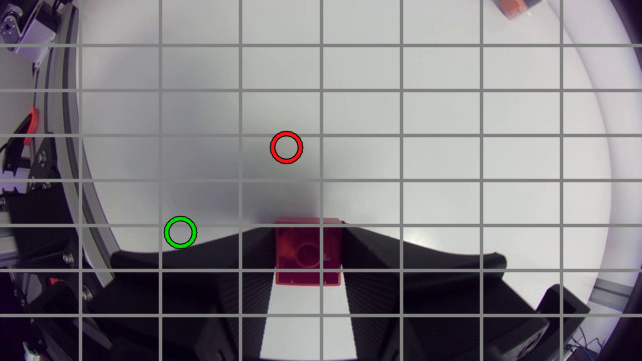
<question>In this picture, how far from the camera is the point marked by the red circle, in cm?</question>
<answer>approx. 13.8 centimeters</answer>
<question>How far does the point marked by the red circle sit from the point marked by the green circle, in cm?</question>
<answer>approx. 9.3 centimeters</answer>
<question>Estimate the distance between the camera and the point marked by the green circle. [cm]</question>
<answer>approx. 13.2 centimeters</answer>
